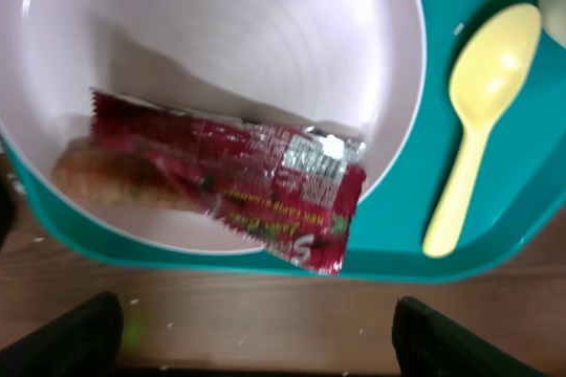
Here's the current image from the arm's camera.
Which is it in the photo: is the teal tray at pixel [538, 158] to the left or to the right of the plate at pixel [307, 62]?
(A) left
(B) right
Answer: (B)
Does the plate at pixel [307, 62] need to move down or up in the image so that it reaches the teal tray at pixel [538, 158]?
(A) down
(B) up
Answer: (A)
